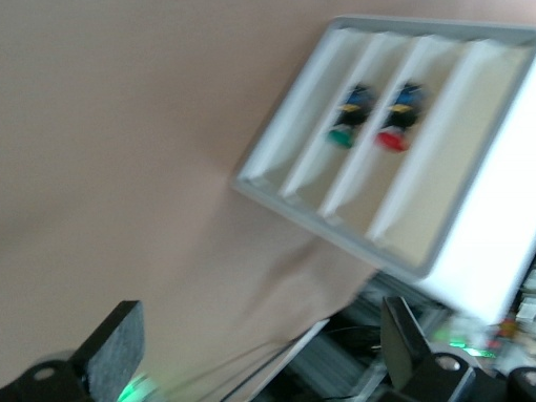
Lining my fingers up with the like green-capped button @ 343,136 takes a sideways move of 0.075 m right.
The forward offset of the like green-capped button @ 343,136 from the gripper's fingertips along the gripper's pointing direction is 0.346 m.
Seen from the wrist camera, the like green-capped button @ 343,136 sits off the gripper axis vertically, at 0.054 m up.
